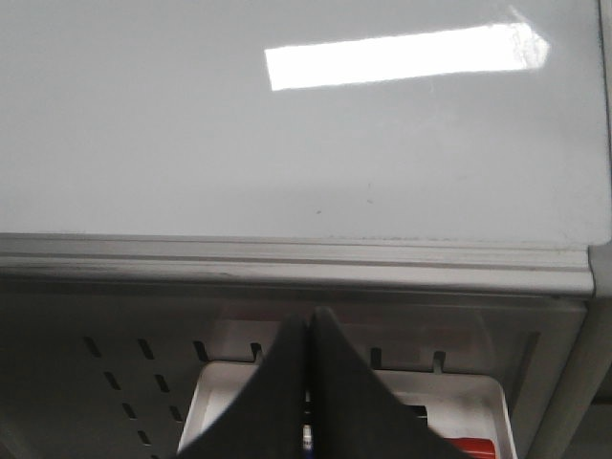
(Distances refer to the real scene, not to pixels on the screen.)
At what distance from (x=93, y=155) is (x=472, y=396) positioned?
10.85 inches

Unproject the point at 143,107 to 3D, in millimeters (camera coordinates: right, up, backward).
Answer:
(-80, 54, -228)

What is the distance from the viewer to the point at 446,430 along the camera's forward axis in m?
0.30

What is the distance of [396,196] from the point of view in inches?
8.52

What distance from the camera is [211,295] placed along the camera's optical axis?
0.22 meters

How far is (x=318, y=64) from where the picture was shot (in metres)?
0.23

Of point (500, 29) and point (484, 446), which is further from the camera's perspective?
point (484, 446)

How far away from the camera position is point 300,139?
221 mm

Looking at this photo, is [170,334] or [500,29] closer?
[500,29]

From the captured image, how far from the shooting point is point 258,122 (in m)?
0.22

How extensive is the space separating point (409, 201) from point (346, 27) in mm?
89

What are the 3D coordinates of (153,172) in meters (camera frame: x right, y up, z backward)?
(-0.075, 0.022, -0.225)

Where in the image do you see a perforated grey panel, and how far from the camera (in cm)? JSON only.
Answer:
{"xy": [123, 374], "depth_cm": 35.0}

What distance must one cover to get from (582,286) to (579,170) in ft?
0.17

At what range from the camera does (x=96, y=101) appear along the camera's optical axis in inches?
9.05

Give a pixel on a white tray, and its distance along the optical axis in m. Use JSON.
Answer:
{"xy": [459, 402], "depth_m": 0.316}

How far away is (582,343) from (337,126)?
0.20m

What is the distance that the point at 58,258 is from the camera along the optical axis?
21.2 cm

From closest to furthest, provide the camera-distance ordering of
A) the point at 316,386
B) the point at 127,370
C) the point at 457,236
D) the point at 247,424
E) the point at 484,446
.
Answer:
the point at 247,424 < the point at 316,386 < the point at 457,236 < the point at 484,446 < the point at 127,370
